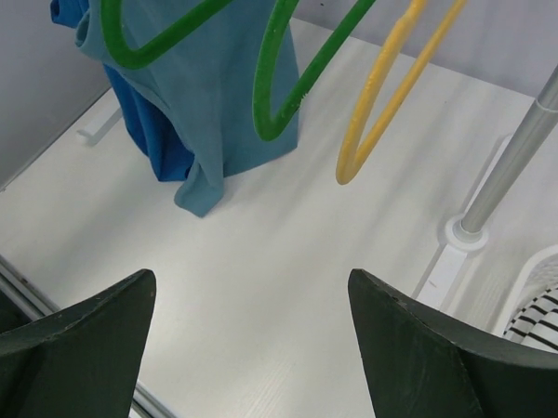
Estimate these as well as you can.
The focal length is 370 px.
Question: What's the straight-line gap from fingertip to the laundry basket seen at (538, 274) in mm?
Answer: 440

